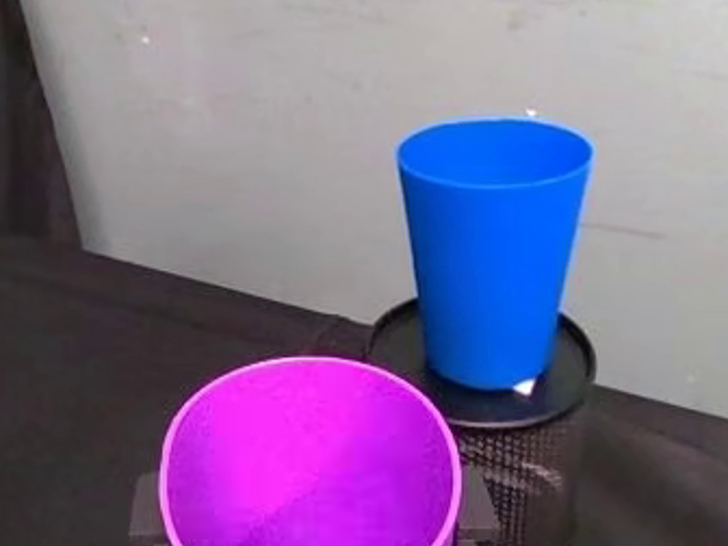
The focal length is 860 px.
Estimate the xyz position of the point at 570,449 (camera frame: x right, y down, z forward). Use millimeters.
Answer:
(72, 62, 319)

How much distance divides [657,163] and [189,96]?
0.452 m

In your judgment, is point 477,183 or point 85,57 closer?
point 477,183

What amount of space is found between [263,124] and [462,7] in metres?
0.242

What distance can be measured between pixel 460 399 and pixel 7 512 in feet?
0.747

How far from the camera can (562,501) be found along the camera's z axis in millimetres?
331

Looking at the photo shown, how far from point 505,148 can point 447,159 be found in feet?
0.071

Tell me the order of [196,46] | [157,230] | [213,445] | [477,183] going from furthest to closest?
[157,230] → [196,46] → [477,183] → [213,445]

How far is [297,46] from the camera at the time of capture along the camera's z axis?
0.769 metres

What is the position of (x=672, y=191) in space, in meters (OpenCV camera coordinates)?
(0.230, -0.062, 0.676)

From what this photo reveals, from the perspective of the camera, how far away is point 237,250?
3.066ft

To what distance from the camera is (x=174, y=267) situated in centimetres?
100.0

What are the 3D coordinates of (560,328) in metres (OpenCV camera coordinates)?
(0.076, 0.021, 0.349)

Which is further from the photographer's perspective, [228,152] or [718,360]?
[228,152]

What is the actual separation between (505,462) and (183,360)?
24.3 cm

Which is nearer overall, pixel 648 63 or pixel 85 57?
pixel 648 63

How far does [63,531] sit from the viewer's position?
0.380m

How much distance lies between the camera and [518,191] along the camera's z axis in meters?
0.264

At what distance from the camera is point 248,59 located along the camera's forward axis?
0.803 meters

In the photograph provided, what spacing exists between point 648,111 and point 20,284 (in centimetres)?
47.1

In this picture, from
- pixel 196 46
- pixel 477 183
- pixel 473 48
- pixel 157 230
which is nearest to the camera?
pixel 477 183

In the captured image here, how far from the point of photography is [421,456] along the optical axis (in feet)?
0.542

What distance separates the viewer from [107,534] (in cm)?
38.0
